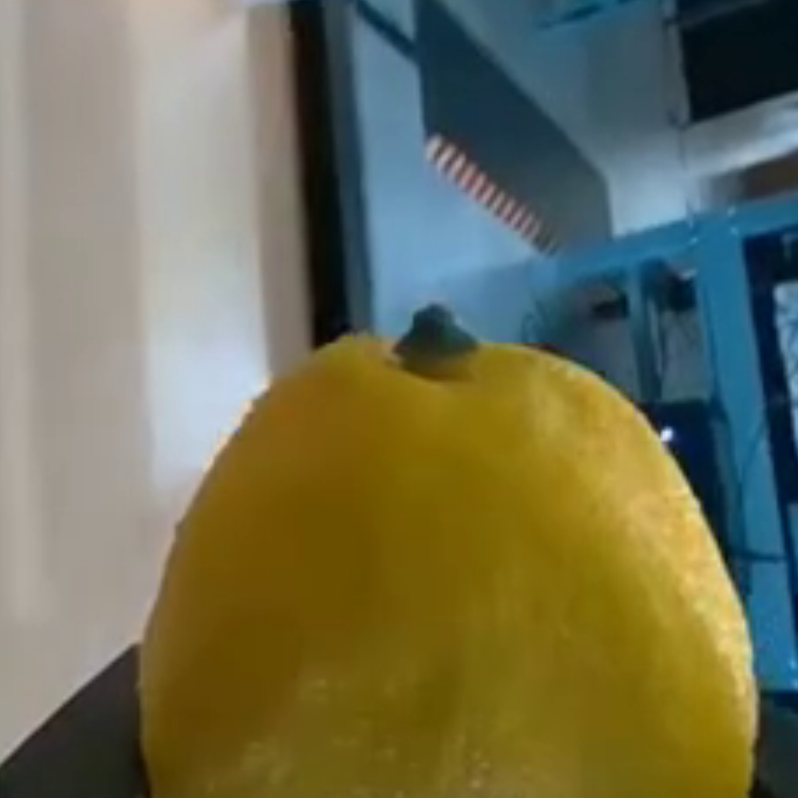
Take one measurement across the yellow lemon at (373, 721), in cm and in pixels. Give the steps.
True span ≈ 4.3 cm
Endpoints: (143, 711), (758, 739)
Apparent span = √((758 − 143)² + (739 − 711)²) = 616 px
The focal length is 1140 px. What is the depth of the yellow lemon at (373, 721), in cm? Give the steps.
Depth = focal length × true span / apparent span = 1140 × 4.3 / 616 = 8.0 cm
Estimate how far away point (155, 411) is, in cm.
35.1
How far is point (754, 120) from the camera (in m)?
3.962
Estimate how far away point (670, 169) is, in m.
4.267
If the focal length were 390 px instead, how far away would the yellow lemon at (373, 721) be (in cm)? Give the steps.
Depth = focal length × true span / apparent span = 390 × 4.3 / 616 = 2.7 cm
